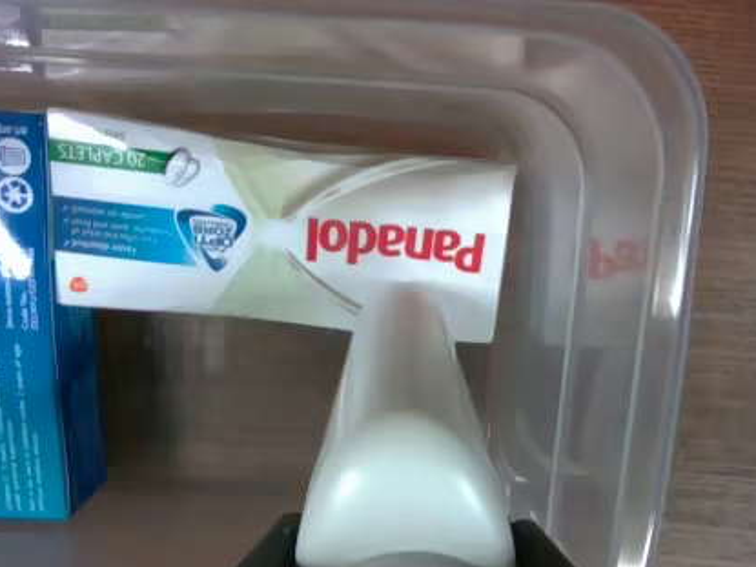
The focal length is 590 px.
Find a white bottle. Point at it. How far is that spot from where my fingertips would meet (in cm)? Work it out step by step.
Where the fingertips would meet: at (421, 543), depth ≈ 9.5 cm
White bottle: at (405, 538), depth ≈ 7.8 cm
Forward = object depth - fingertip depth = 7.8 - 9.5 = -1.7 cm
Right of the fingertips ≈ -0.2 cm
Down from the fingertips ≈ -0.7 cm
Straight-line distance = √(forward² + right² + down²) = √((-1.7)² + (-0.2)² + (-0.7)²) = 1.8 cm
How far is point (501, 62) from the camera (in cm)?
17.9
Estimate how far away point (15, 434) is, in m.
0.160
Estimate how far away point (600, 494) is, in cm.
20.8
